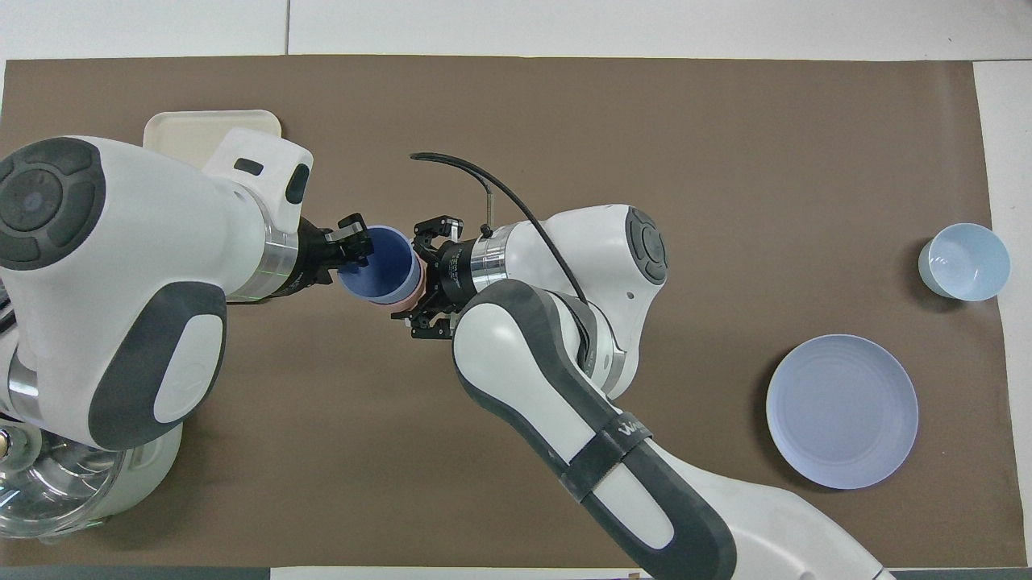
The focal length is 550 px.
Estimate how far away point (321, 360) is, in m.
0.848
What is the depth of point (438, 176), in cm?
88.0
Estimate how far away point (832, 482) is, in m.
0.806
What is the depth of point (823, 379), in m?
0.839
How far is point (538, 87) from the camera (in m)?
0.893
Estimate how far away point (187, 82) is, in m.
0.894
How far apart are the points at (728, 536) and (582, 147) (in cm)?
67.3
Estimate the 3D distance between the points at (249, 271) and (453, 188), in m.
0.526
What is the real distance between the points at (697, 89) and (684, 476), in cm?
72.8
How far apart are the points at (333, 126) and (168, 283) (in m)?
0.637
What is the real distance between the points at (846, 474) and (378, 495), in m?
0.692
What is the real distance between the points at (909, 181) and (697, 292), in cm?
38.8
